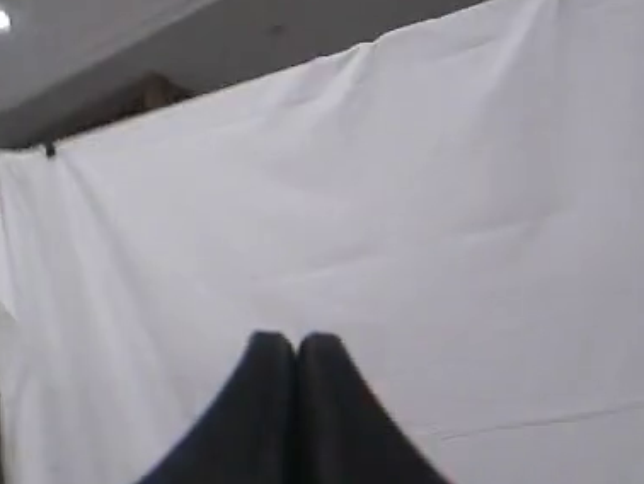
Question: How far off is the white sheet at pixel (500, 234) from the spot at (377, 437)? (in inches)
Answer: My estimate is 35.8in.

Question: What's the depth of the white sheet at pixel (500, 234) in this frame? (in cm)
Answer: Depth: 97.6cm.

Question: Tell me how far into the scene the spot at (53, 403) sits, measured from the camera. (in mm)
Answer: 1142mm, roughly.

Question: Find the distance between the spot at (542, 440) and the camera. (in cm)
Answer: Depth: 97.3cm.

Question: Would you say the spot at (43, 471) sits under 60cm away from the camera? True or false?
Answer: False.

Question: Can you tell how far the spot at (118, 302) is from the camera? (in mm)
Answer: I'd say 1144mm.

